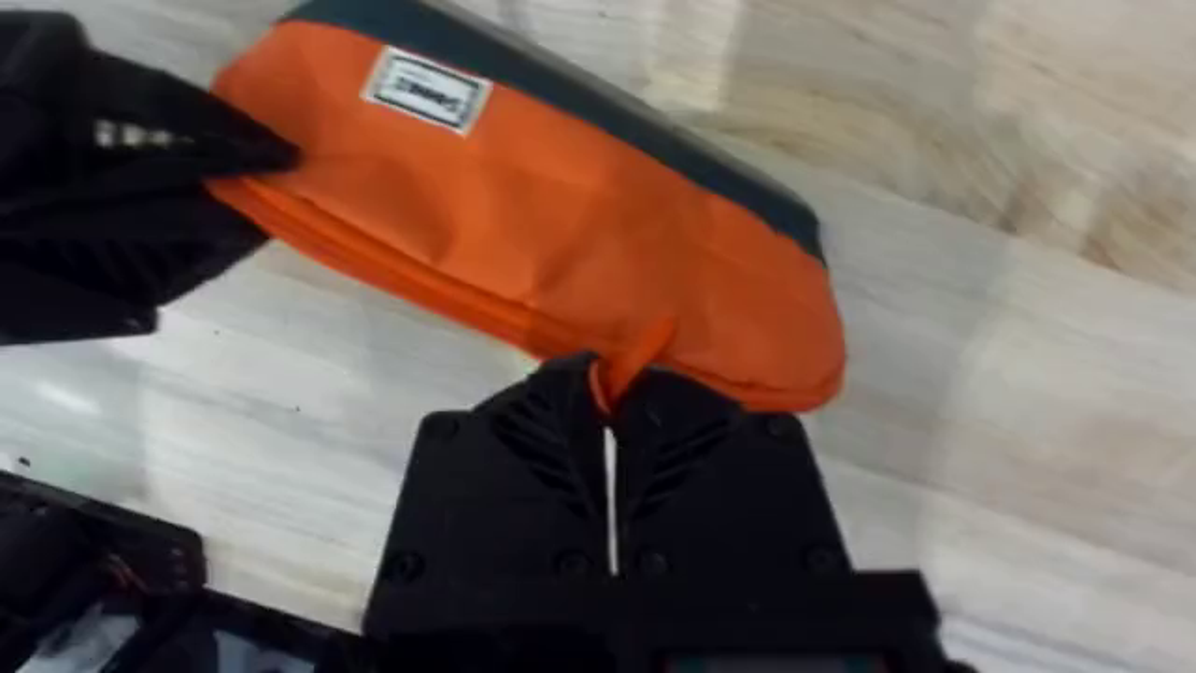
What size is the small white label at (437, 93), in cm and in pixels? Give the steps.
Actual size ≈ 3.6 cm
Endpoints: (374, 71), (480, 109)
Size in the image = √((480 − 374)² + (109 − 71)²) = 113 px
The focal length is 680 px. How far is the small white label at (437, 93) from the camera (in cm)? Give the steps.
Depth = focal length × actual size / size in the image = 680 × 3.6 / 113 = 21.7 cm
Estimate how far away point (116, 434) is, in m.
0.424
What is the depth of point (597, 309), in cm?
20.5
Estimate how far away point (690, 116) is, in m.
0.259
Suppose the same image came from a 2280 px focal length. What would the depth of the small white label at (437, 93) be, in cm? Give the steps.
Depth = focal length × actual size / size in the image = 2280 × 3.6 / 113 = 72.6 cm
